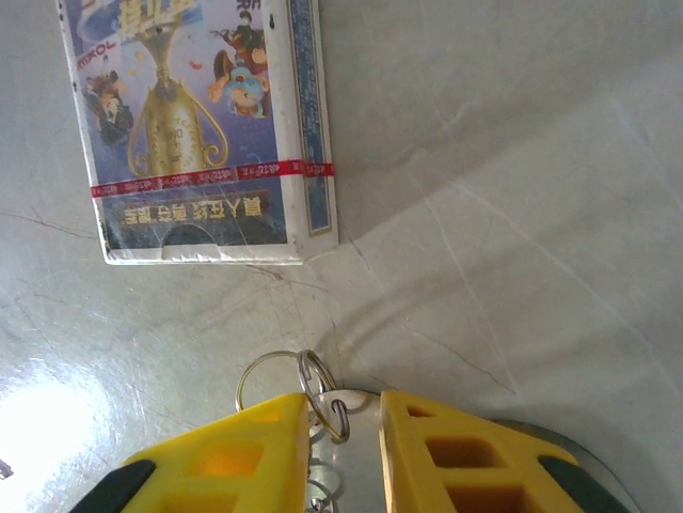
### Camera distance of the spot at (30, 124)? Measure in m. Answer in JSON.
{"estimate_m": 0.138}

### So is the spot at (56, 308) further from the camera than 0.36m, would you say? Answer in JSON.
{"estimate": false}

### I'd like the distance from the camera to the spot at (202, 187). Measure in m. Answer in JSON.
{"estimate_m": 0.091}

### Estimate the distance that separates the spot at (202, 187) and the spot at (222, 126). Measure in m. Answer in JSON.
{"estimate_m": 0.014}

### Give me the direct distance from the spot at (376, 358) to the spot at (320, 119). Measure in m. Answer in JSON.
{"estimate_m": 0.058}

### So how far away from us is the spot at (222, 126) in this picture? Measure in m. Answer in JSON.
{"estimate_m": 0.085}

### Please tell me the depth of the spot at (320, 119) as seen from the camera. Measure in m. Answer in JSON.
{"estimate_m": 0.090}

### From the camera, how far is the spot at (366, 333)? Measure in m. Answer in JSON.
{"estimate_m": 0.103}

